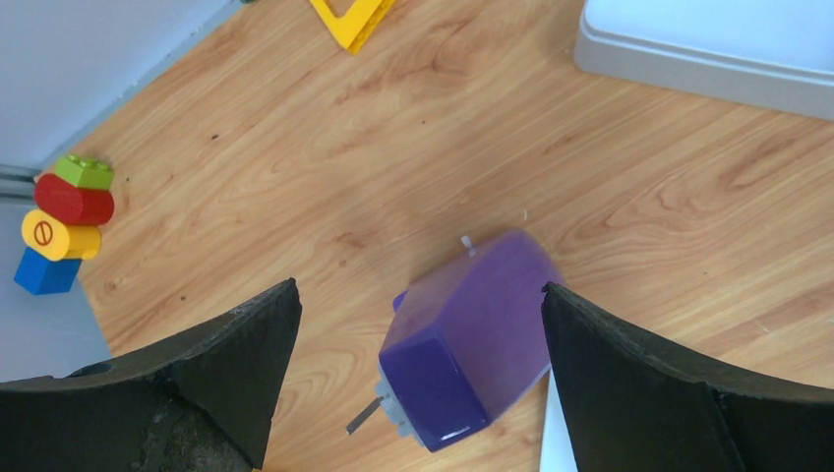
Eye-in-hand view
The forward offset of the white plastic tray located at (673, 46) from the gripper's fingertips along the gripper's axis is 16.1 cm.
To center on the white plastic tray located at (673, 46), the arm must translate right.
